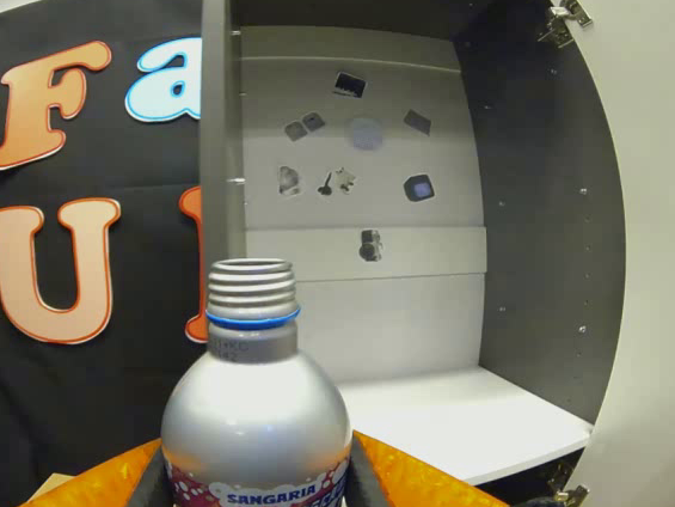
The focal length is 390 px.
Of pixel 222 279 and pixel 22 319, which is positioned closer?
pixel 222 279

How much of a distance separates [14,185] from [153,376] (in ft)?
1.77

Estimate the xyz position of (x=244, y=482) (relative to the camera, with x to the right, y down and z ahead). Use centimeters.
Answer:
(-2.2, 6.9, 8.3)

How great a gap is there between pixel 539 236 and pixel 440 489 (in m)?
0.42

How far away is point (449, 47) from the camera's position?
56.6cm

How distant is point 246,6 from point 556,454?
0.72 meters

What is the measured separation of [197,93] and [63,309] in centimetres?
55.4

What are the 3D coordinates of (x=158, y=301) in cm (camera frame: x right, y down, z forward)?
(-32.4, 10.1, 63.6)

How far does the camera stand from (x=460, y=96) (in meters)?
0.57

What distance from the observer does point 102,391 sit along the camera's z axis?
62.1cm

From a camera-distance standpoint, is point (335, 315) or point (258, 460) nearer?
point (258, 460)

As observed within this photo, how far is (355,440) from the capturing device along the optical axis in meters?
0.13

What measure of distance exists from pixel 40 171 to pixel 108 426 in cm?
63.3

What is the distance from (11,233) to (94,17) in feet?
2.00

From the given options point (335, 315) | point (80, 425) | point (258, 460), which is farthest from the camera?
point (80, 425)

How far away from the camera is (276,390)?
9.8 centimetres

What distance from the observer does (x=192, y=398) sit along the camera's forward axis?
96 mm

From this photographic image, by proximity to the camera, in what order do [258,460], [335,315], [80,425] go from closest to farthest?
[258,460] → [335,315] → [80,425]

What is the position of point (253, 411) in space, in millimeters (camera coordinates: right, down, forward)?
(-21, 48, 92)

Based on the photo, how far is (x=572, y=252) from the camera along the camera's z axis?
37.7 centimetres

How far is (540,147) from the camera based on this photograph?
42.3 centimetres

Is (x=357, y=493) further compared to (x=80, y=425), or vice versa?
(x=80, y=425)

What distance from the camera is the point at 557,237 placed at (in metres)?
0.40
